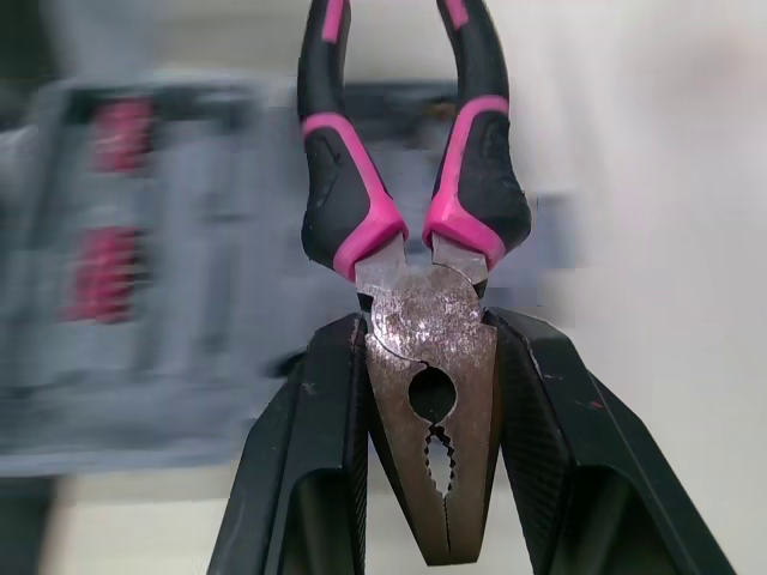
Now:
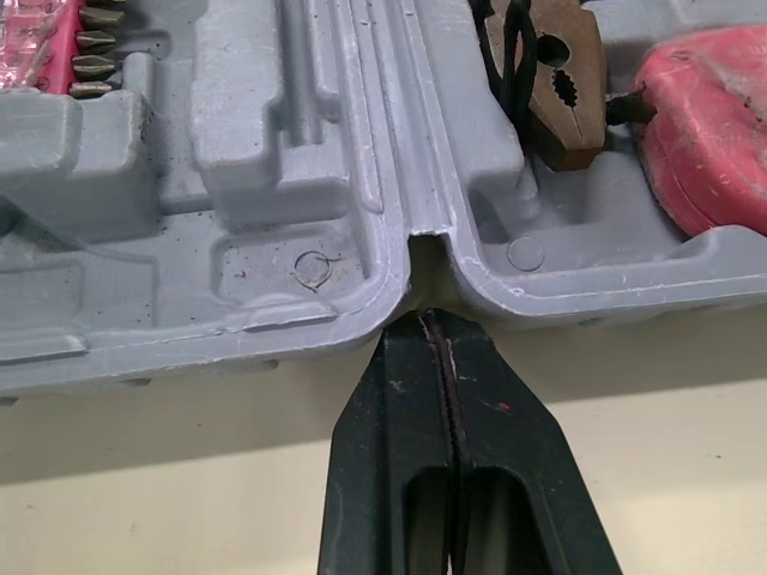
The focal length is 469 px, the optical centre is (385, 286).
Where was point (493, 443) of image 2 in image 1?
on the gripper
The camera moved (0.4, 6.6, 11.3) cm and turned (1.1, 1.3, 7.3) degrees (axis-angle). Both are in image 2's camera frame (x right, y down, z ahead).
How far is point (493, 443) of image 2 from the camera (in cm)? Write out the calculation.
Match in image 1: it moves with the camera, so can't triangulate
Estimated depth ≈ 5.9 cm
